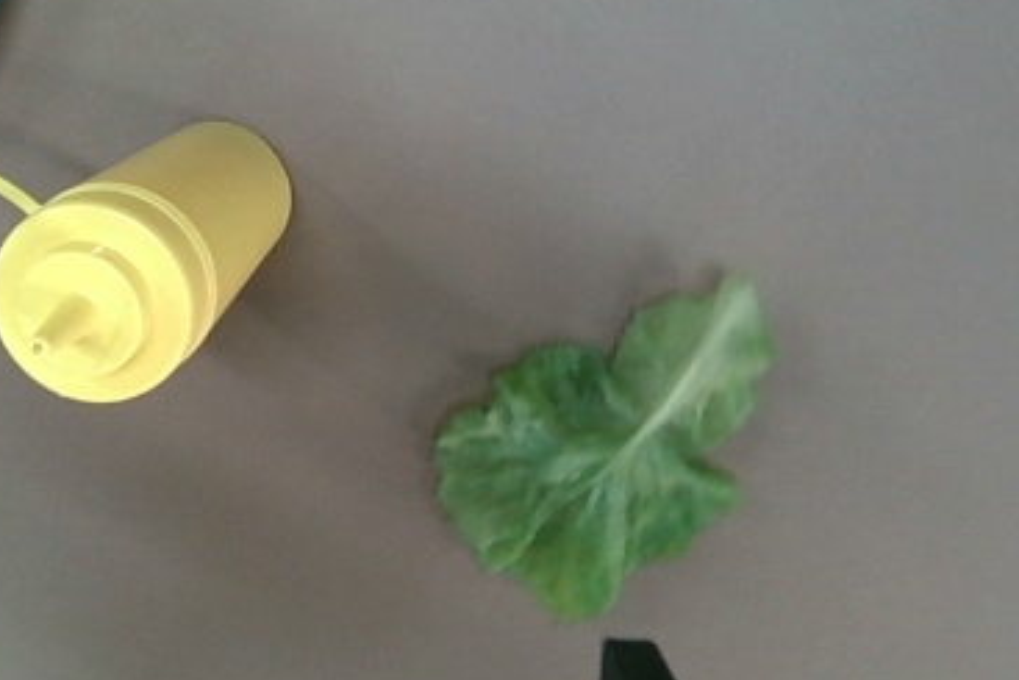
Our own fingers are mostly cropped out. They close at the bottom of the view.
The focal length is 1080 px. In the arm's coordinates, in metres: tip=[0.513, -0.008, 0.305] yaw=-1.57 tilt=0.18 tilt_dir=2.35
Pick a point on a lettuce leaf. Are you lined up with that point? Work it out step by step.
Lettuce leaf: pixel (576, 478)
Spot straight below the gripper: (422, 243)
Offset right in the picture ≈ 0.067 m
Offset up in the picture ≈ -0.099 m
Picture right, in the arm's axes = (cos(yaw), sin(yaw)) = (cos(-1.57), sin(-1.57)) = (0.001, -1.000)
Picture up, in the arm's axes = (-sin(yaw), cos(yaw)) = (1.000, 0.001)
Move = offset right · picture right + offset up · picture up = 0.067 · (0.001, -1.000) + (-0.099) · (1.000, 0.001) = (-0.099, -0.067) m
New position = tip + move = (0.513, -0.008) + (-0.099, -0.067) = (0.414, -0.075) m
Distance to move = √((-0.099)² + (-0.067)²) = 0.120 m
Lined up (within 0.02 m)? 0.120 ≥ 0.02, so no
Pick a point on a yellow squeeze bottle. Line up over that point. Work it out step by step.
Yellow squeeze bottle: pixel (115, 276)
Spot straight below the gripper: (422, 243)
Offset right in the picture ≈ -0.075 m
Offset up in the picture ≈ 0.026 m, ignoring height (the point only appears below the landing spot because of the viewpoint)
Picture right, in the arm's axes = (cos(yaw), sin(yaw)) = (cos(-1.57), sin(-1.57)) = (0.001, -1.000)
Picture up, in the arm's axes = (-sin(yaw), cos(yaw)) = (1.000, 0.001)
Move = offset right · picture right + offset up · picture up = -0.075 · (0.001, -1.000) + 0.026 · (1.000, 0.001) = (0.026, 0.075) m
New position = tip + move = (0.513, -0.008) + (0.026, 0.075) = (0.539, 0.067) m
Distance to move = √(0.026² + 0.075²) = 0.079 m
Lined up before the move (within 0.02 m)? 0.079 ≥ 0.02, so no
